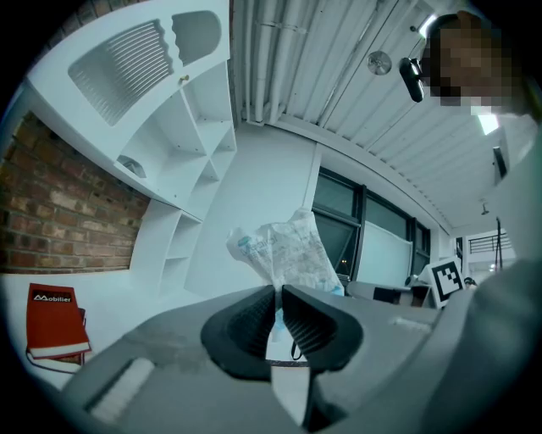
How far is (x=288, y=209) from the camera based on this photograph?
124.0 cm

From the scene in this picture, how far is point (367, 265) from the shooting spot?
5.139 feet

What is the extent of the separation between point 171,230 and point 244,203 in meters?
0.716

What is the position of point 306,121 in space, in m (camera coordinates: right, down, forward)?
(0.434, -1.315, 1.434)

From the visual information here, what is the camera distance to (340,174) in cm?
181.9

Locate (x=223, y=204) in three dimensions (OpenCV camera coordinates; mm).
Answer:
(-475, -138, 1126)

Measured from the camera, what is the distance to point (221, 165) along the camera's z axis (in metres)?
0.903

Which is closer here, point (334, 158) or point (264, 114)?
point (264, 114)

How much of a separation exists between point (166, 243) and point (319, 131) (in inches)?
75.75

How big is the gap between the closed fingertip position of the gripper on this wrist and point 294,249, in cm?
2.8

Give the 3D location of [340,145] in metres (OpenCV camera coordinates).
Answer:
(0.865, -0.984, 1.439)

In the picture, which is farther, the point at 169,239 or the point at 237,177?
the point at 237,177

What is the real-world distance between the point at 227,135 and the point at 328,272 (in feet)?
3.347

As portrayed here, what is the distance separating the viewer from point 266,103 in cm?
122.3

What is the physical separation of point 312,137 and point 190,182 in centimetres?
154.1

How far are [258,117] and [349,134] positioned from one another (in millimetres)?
1213

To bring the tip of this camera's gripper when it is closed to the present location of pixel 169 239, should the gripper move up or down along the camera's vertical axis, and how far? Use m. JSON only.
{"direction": "down", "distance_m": 0.042}

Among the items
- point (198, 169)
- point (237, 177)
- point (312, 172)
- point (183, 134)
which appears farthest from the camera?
point (312, 172)

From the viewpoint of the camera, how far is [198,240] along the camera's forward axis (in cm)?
101.9

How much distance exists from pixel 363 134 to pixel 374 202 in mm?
1179

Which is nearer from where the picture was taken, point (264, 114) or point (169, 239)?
point (169, 239)

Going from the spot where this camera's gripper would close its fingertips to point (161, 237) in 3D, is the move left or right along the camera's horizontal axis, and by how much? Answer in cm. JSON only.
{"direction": "left", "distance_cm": 56.0}

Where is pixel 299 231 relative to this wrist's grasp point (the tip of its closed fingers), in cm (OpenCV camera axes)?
(1.6, -4.2, 1.0)

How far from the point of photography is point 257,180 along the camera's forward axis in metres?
1.243

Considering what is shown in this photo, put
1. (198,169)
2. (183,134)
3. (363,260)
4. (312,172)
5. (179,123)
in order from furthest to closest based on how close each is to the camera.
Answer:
1. (363,260)
2. (312,172)
3. (198,169)
4. (183,134)
5. (179,123)

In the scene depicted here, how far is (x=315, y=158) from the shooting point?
4.756 feet

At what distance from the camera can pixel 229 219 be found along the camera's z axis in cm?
111.2
